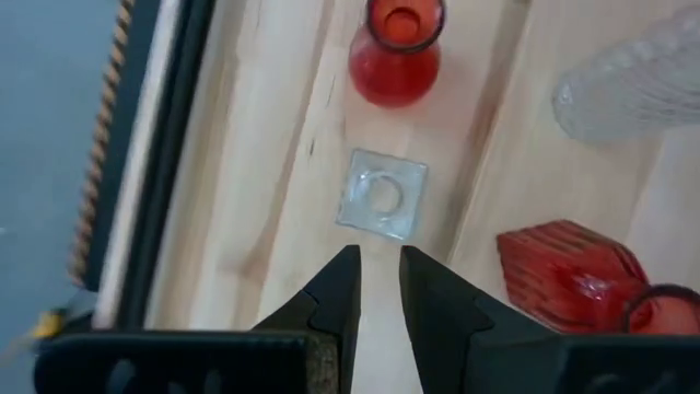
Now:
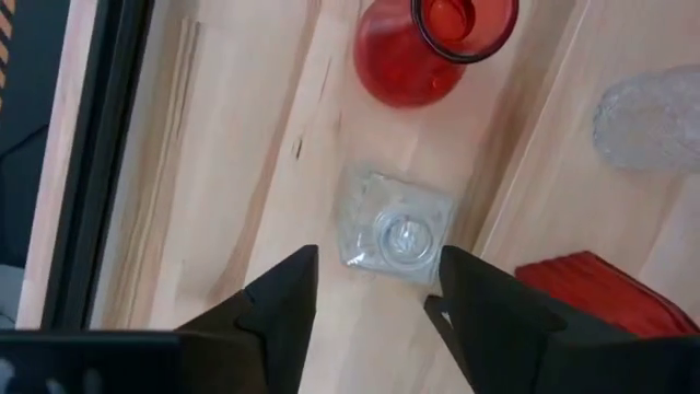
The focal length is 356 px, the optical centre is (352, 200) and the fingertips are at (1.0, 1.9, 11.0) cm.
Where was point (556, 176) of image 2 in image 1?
[525, 152]
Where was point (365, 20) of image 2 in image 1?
[355, 41]
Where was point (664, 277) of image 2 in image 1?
[651, 241]
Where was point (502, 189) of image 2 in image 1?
[479, 167]
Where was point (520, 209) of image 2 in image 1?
[495, 183]
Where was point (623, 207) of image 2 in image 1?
[597, 177]
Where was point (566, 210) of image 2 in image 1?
[539, 182]
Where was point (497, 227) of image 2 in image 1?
[475, 199]
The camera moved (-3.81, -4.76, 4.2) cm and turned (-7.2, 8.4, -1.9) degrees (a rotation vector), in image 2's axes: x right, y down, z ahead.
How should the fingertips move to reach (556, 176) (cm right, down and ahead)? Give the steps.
In image 1: (525, 152)
Lens distortion: small
Corrected for the turn = (525, 152) rotated by (7.2, -8.4, 1.9) degrees = (470, 114)
Shift in x = 470 - 556 = -86 px
Pixels from centre = 470 - 352 = 118 px
Depth = (focal length * move right - pixels from centre * move ahead) / shift = (356 * (-3.81) - 118 * 4.2) / (-86) = (-1356.36 - 495.6) / (-86) = -1851.96 / (-86) = 21.5 cm
Right of the camera = (x - centre x) * depth / focal length = (556 - 352) * 21.5 / 356 = 12.3 cm
Down from the camera = (y - centre y) * depth / focal length = (176 - 200) * 21.5 / 356 = -1.4 cm
From the fingertips = (right, down, depth) - fingertips = (12.3, -1.4, 21.5) - (1.0, 1.9, 11.0) = (11.3, -3.3, 10.5) cm
Would the fingertips close on that exact spot? no
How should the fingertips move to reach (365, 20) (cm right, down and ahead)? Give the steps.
In image 1: (355, 41)
Lens distortion: small
Corrected for the turn = (355, 41) rotated by (7.2, -8.4, 1.9) degrees = (307, -19)
Shift in x = 307 - 365 = -58 px
Pixels from centre = 307 - 352 = -45 px
Depth = (focal length * move right - pixels from centre * move ahead) / shift = (356 * (-3.81) - (-45) * 4.2) / (-58) = (-1356.36 - (-189)) / (-58) = -1167.36 / (-58) = 20.1 cm
Right of the camera = (x - centre x) * depth / focal length = (365 - 352) * 20.1 / 356 = 0.7 cm
Down from the camera = (y - centre y) * depth / focal length = (20 - 200) * 20.1 / 356 = -10.2 cm
From the fingertips = (right, down, depth) - fingertips = (0.7, -10.2, 20.1) - (1.0, 1.9, 11.0) = (-0.3, -12.1, 9.1) cm
Would the fingertips close on that exact spot? no
